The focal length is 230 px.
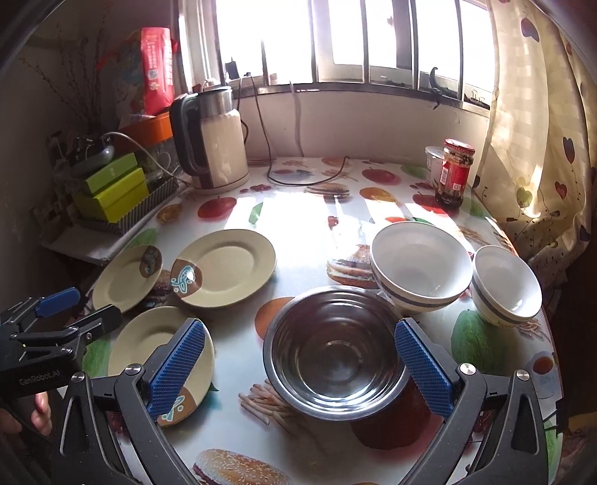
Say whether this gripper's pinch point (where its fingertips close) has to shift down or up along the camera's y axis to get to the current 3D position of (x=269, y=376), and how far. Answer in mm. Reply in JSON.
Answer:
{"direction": "down", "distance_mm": 59}

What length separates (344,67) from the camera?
50.1cm

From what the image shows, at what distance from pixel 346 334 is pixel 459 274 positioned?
0.134 meters

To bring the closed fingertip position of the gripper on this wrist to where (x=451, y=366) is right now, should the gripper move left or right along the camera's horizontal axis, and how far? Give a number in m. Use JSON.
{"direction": "right", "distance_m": 0.056}

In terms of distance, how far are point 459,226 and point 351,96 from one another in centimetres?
42.8

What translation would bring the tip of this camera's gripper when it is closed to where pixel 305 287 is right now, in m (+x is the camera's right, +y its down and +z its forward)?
(0.008, 0.004, 0.147)

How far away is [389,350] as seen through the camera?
0.186 metres

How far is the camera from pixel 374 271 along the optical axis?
0.671 ft

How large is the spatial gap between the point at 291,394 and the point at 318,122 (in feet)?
2.080

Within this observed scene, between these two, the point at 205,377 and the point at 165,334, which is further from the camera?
the point at 165,334

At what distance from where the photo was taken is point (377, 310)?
20.4 centimetres

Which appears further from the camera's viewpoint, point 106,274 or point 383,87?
point 383,87

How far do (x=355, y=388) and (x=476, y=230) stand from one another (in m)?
0.364

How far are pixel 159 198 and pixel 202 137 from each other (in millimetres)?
211

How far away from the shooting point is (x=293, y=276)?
292 millimetres

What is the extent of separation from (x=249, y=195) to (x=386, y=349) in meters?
0.390

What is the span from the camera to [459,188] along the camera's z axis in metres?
0.360

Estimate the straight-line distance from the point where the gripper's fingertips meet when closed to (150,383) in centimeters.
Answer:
8.8

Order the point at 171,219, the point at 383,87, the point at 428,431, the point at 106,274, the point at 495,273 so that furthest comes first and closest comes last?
the point at 383,87
the point at 171,219
the point at 106,274
the point at 495,273
the point at 428,431

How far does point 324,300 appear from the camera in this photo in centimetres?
21.9

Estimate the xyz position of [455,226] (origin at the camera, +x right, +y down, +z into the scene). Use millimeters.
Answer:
(285, -50, 346)

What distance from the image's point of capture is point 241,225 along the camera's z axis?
382mm

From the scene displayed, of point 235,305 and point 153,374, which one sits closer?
point 153,374

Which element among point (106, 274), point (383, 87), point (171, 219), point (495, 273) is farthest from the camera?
point (383, 87)

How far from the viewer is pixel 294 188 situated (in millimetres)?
476

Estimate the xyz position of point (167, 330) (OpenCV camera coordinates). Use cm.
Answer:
(-15.5, 9.1, 23.1)

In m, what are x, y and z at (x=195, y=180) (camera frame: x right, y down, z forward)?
(-0.237, -0.170, 0.478)
